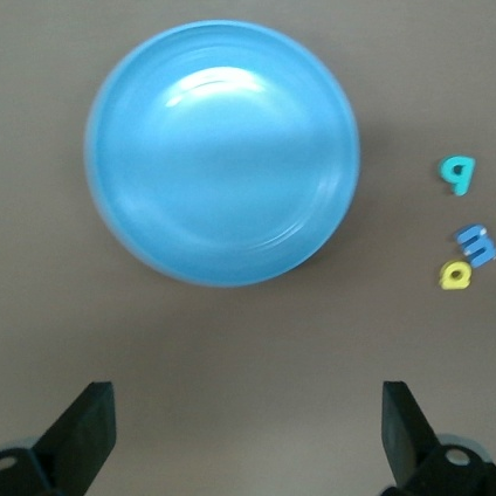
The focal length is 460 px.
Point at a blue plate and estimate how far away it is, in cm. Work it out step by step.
Pixel: (221, 139)
Opposite edges: (85, 153), (358, 153)
Apparent size = 358 - 85 = 273 px
Physical size ≈ 20.0 cm
Depth = focal length × physical size / apparent size = 460 × 20.0 / 273 = 33.7 cm
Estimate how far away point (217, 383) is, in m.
0.418
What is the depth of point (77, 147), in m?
0.348
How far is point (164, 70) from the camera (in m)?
0.324
